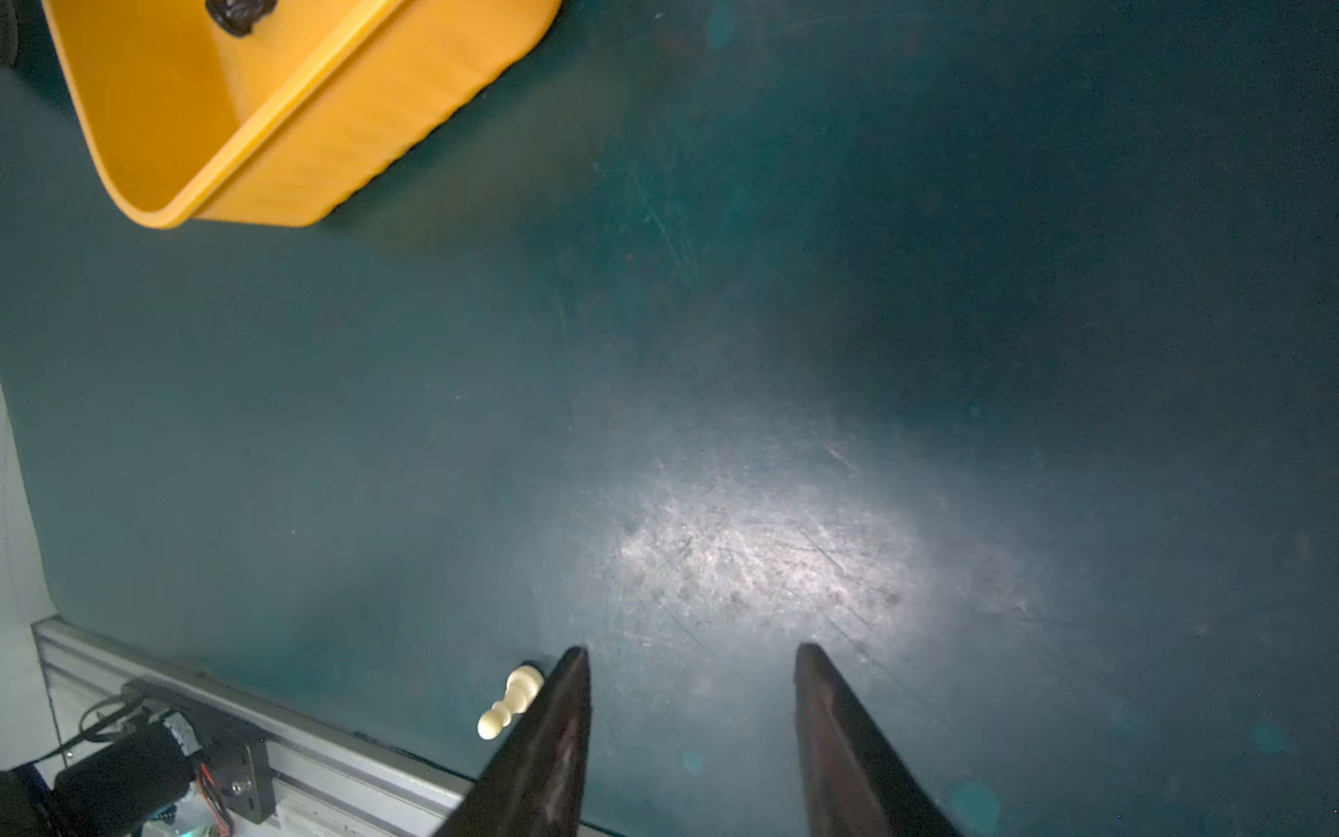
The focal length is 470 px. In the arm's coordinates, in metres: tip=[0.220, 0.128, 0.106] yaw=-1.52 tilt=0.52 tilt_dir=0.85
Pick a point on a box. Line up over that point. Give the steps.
Box: pixel (349, 146)
Going straight down, the gripper lands at: (778, 520)
Error right in the image ≈ -0.181 m
Error up in the image ≈ 0.145 m
Image right, in the arm's axes = (cos(yaw), sin(yaw)) = (cos(-1.52), sin(-1.52)) = (0.051, -0.999)
Image up, in the arm's axes = (-sin(yaw), cos(yaw)) = (0.999, 0.051)
Move = error right * image right + error up * image up = -0.181 * (0.051, -0.999) + 0.145 * (0.999, 0.051) = (0.136, 0.188) m
Goal = tip + move = (0.220, 0.128) + (0.136, 0.188) = (0.356, 0.316) m
Length of the move = sqrt(0.136^2 + 0.188^2) = 0.232 m
Already lined up (within 0.02 m)? 0.232 >= 0.02, so no
